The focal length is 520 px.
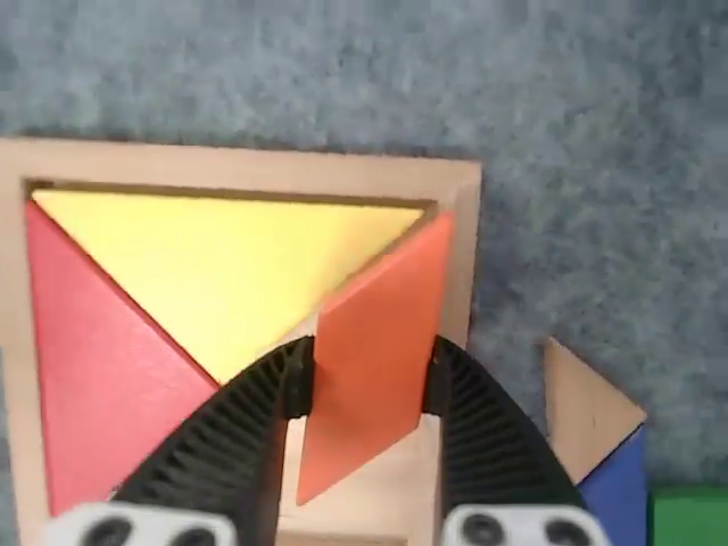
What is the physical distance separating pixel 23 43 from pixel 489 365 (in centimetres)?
14.5

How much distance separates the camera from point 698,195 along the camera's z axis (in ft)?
0.420

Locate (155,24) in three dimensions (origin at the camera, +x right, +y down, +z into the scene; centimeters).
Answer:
(-4.9, -5.9, 12.6)

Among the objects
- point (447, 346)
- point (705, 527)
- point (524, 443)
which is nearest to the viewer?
point (524, 443)

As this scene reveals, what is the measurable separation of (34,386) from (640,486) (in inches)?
6.40

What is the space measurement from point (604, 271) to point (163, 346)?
0.114 m

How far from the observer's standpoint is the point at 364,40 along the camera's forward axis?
0.125 metres

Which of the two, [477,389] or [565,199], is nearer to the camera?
[477,389]

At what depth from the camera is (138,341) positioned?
13.3 cm

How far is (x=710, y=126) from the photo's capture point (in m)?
0.125

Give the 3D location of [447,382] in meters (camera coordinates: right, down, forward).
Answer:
(0.018, 0.024, 0.107)

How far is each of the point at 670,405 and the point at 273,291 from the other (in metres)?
0.110

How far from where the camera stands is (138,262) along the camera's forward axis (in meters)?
0.130

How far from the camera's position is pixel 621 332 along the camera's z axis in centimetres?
13.5

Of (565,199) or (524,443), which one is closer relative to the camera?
(524,443)

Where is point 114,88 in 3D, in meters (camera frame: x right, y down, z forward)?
(-0.061, -0.045, 0.130)

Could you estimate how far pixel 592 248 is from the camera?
0.431 feet

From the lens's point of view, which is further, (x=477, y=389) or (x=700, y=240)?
(x=700, y=240)

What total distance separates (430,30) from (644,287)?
8.4 centimetres

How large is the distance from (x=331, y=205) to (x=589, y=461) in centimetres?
9.7

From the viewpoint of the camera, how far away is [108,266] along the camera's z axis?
0.131 metres

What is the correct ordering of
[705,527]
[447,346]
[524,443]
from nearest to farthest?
[524,443]
[447,346]
[705,527]

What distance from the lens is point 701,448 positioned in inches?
5.56
